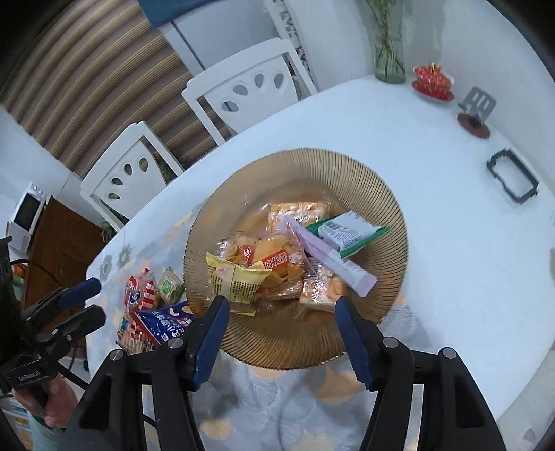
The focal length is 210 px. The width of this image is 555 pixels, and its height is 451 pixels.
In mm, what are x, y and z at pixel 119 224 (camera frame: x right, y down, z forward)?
(-618, -77, 660)

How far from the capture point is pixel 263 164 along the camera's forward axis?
0.29m

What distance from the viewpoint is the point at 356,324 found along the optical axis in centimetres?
8.8

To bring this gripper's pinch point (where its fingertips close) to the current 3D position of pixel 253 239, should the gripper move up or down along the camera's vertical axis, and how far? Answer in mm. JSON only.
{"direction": "up", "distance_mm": 43}

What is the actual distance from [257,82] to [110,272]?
2.327 ft

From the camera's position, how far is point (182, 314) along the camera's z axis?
0.830 feet

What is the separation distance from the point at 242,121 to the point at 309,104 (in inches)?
8.74

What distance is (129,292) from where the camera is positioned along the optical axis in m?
0.29

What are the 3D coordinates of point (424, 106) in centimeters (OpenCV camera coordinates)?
(34.9, -33.0, 34.0)

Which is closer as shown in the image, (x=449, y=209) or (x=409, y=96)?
(x=449, y=209)

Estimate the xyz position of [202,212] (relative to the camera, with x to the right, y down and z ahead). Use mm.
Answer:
(-109, -46, 289)

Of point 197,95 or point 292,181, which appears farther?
point 197,95

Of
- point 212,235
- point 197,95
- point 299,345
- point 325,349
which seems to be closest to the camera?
point 325,349

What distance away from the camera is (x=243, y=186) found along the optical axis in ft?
1.00

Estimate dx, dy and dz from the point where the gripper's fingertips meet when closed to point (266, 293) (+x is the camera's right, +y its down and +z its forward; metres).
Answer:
(-0.015, 0.020, 0.114)

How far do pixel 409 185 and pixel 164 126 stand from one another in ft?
5.62

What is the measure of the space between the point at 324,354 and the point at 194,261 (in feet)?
0.67

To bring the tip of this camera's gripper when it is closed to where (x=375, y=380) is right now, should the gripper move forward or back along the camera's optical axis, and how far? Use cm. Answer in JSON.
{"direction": "back", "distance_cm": 7.0}

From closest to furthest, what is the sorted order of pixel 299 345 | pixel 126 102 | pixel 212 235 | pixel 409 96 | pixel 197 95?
pixel 299 345 < pixel 212 235 < pixel 409 96 < pixel 197 95 < pixel 126 102

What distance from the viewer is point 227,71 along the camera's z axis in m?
0.45

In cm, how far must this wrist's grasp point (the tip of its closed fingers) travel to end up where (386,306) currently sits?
10.8

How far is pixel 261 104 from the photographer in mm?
552

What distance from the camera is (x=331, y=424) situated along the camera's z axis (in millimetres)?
187

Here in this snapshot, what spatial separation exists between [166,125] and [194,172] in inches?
50.88

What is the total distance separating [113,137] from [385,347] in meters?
1.83

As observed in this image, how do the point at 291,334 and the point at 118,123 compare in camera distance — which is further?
the point at 118,123

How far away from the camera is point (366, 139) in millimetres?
348
